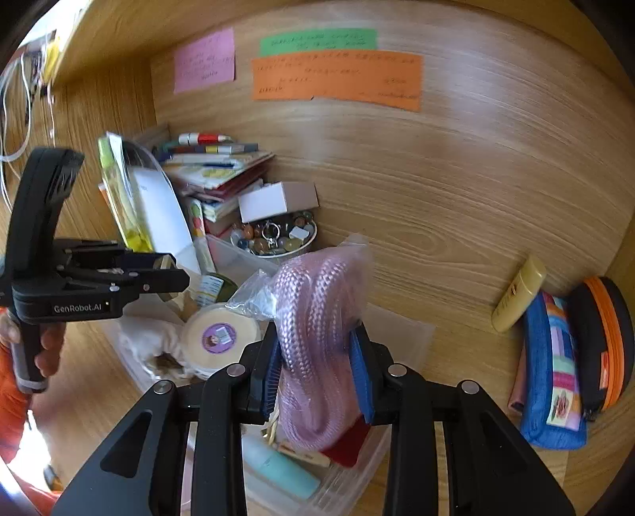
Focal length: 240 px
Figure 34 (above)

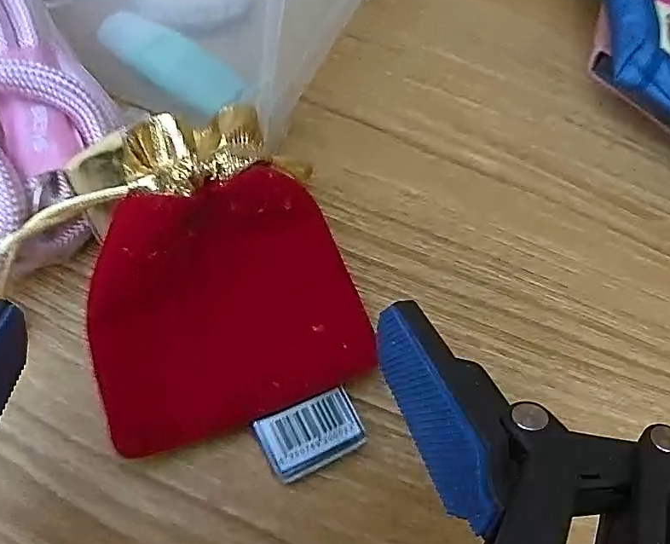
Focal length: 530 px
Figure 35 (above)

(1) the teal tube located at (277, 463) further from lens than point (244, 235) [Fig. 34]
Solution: Nope
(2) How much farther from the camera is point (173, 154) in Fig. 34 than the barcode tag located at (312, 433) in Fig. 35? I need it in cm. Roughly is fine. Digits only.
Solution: 16
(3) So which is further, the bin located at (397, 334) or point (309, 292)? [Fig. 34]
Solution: bin located at (397, 334)
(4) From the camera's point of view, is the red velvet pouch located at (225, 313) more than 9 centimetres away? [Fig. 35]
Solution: Yep
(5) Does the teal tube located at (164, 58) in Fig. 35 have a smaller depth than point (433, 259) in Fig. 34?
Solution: Yep
